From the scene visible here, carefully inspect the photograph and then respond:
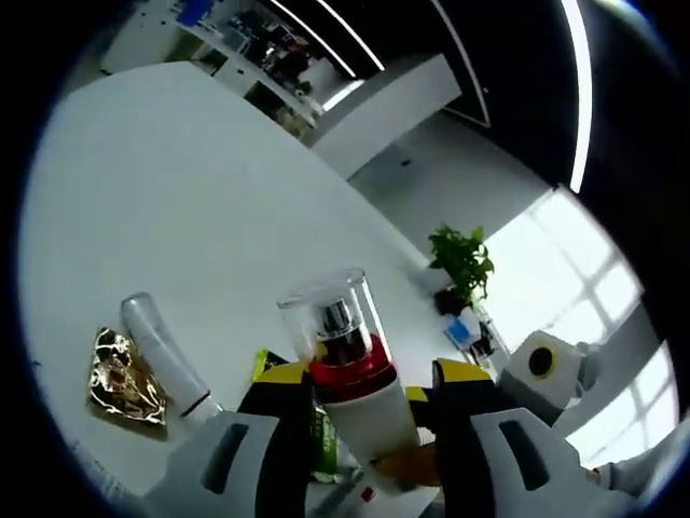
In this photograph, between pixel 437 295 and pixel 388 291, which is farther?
pixel 437 295

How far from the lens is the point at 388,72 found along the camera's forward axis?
2018 mm

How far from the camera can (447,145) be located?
275.1 cm

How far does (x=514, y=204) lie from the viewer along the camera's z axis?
215.4 centimetres

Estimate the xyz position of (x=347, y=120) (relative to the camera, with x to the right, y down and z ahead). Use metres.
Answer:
(-0.227, -1.614, 2.164)

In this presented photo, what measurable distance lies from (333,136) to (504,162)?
2.127 meters

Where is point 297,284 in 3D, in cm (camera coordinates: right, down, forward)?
(-9.7, 2.6, 30.1)

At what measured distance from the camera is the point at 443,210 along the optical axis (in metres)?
2.556

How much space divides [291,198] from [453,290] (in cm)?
83.2

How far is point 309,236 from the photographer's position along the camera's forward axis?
1.373 feet

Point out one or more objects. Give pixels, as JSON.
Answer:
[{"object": "table", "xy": [163, 226]}]

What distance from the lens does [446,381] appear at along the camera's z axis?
8.2cm

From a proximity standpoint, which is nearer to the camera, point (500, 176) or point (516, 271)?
point (516, 271)

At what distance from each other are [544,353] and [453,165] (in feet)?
9.910

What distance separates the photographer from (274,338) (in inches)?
8.37

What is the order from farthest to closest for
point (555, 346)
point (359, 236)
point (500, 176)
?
point (500, 176), point (359, 236), point (555, 346)

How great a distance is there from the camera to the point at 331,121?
7.360 feet

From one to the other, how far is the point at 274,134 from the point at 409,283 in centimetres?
72.0
